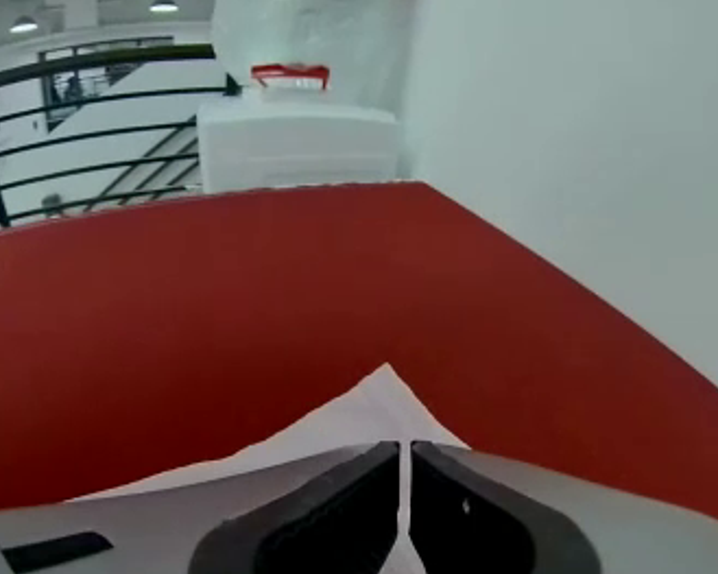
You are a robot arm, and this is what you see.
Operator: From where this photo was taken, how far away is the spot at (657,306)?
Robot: around 8.0 in
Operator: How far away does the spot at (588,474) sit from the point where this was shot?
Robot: around 5.0 in
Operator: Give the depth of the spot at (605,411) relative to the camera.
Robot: around 6.1 in
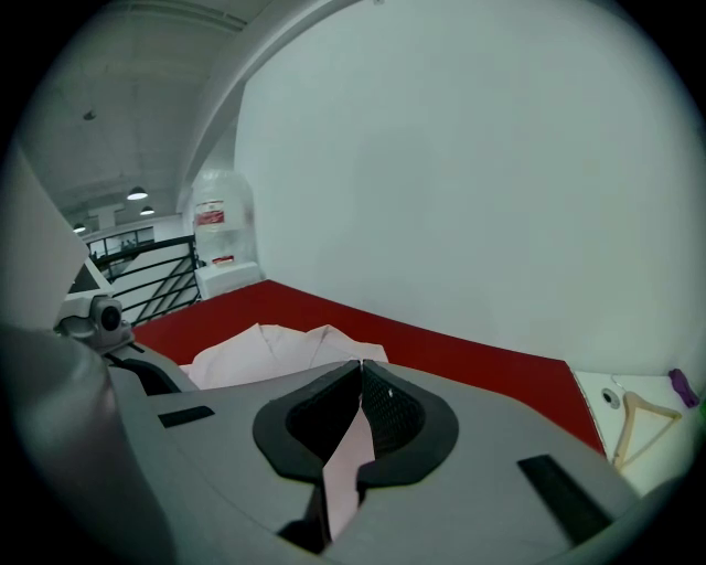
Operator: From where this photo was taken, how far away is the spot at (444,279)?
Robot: around 14.7 in
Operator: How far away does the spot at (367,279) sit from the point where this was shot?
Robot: around 19.1 in
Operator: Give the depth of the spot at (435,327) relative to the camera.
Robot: around 16.2 in
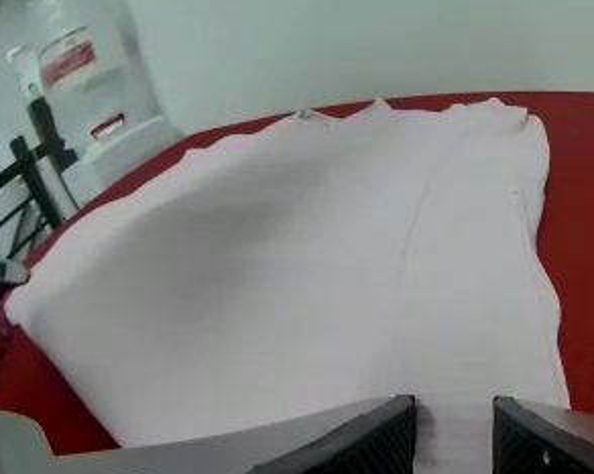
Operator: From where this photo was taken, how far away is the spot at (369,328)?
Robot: around 5.6 in
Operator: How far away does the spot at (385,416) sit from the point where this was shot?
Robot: around 3.6 in
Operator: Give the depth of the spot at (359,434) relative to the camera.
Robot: around 3.1 in
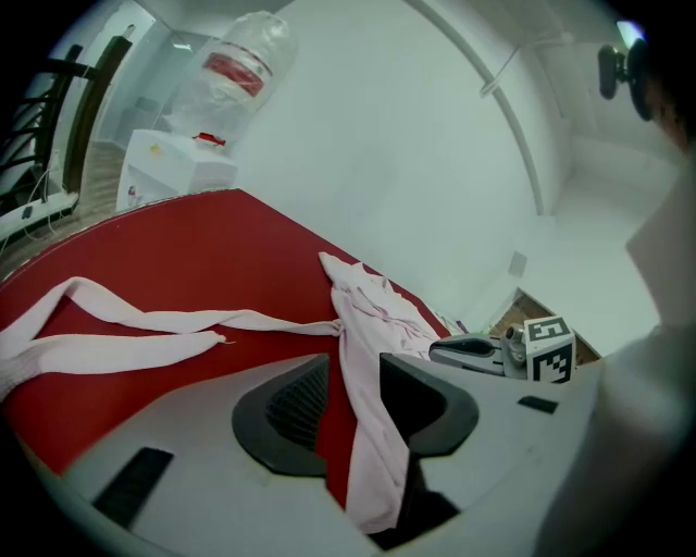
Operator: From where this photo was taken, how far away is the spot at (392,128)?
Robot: around 21.7 in
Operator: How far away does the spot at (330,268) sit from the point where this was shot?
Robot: around 17.1 in
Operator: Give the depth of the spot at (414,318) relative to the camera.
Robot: around 22.9 in
